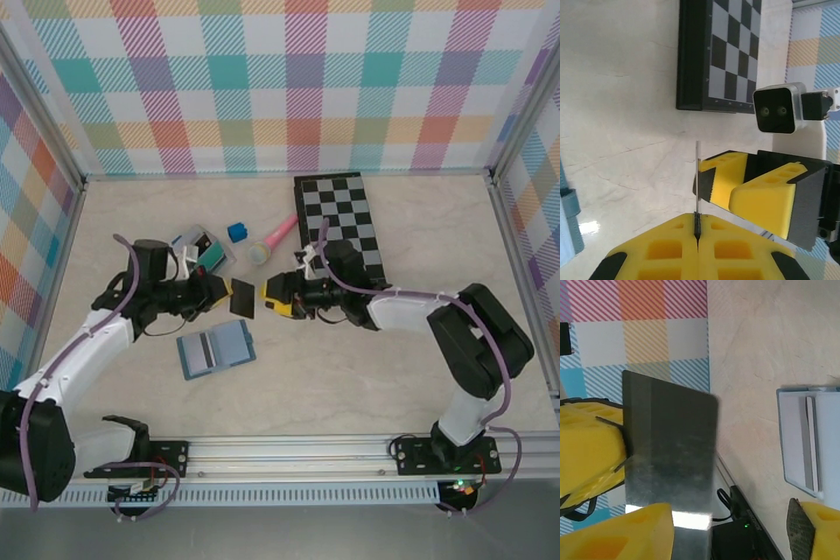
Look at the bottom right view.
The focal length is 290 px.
Q1. In this wrist-cam shot, is the dark card located at 668,451 right of the fingers? Format: JSON
A1. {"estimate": false}

Q2. Question for the scene: gripper goes 5 cm ahead in its facing direction — is the dark card located at 668,451 still beyond it? Format: JSON
A2. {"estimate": false}

Q3. how far is the dark card located at 668,451 off the gripper line vertically in the hand cam
I need it in cm. Format: JSON Count up as positive.
A3. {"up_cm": 0.5}

